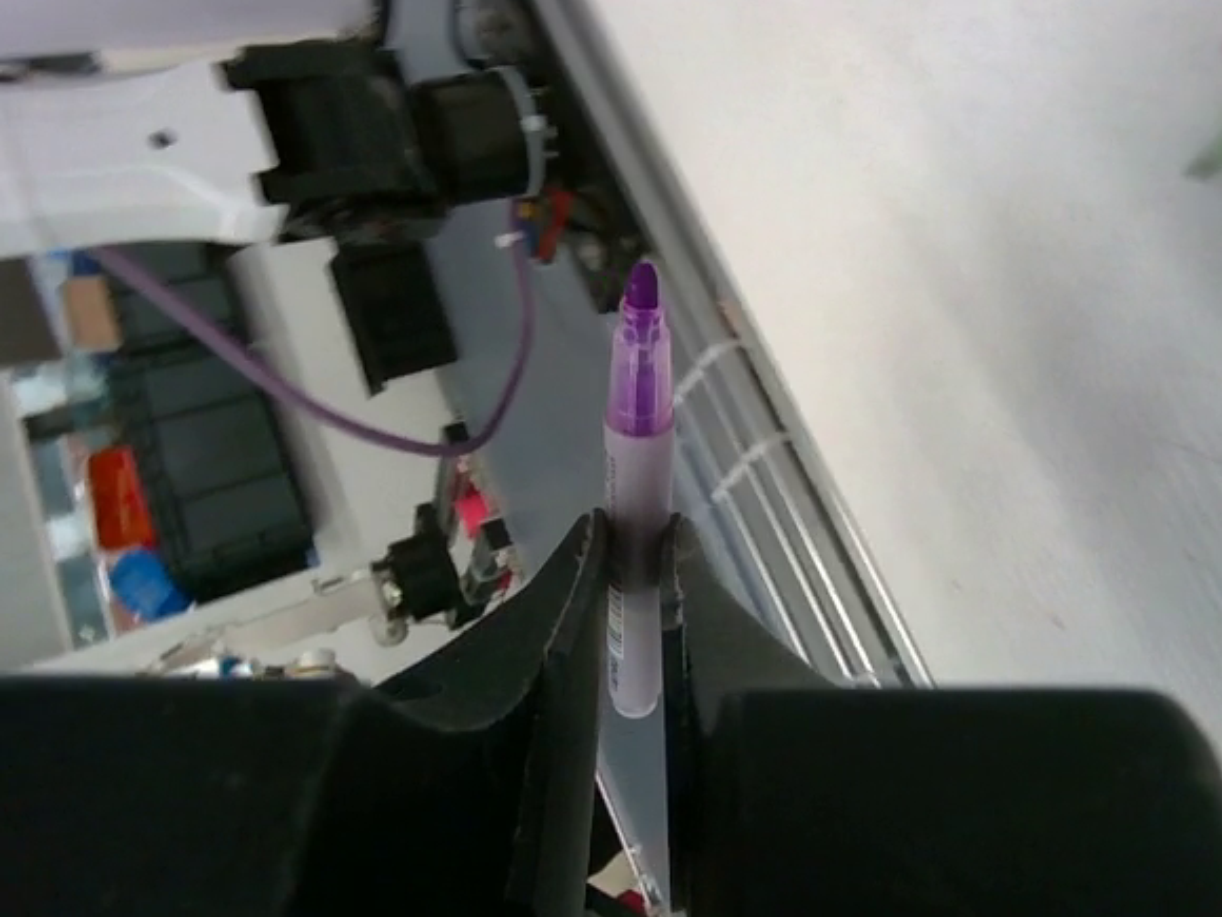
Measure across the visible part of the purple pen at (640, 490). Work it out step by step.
Physical span ~ 1.0 cm
Edges: (607, 490), (671, 490)
Span in pixels = 671 - 607 = 64 px
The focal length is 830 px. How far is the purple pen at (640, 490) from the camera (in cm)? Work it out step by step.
Distance = focal length * physical span / span in pixels = 830 * 1.0 / 64 = 13.0 cm
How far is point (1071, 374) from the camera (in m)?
0.20
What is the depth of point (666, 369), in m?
0.12
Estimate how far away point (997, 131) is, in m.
0.20
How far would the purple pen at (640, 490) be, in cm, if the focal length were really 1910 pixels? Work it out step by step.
Distance = focal length * physical span / span in pixels = 1910 * 1.0 / 64 = 29.8 cm
